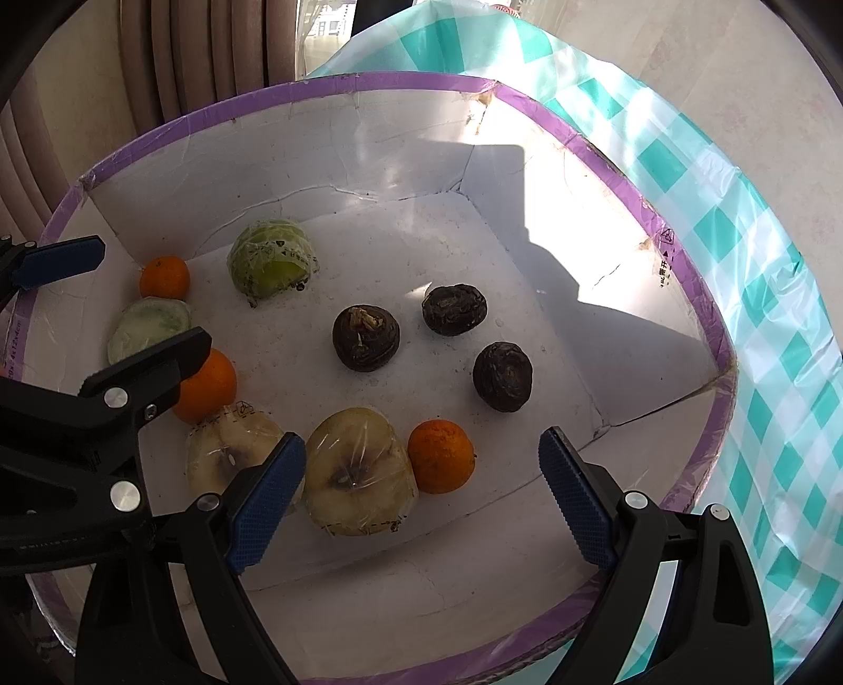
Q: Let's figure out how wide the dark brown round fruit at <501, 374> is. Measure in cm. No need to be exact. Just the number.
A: 4
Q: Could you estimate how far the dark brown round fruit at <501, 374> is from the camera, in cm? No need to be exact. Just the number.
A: 18
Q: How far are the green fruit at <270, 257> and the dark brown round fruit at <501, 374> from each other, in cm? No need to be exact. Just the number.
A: 15
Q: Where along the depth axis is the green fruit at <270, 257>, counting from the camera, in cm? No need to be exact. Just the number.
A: 18
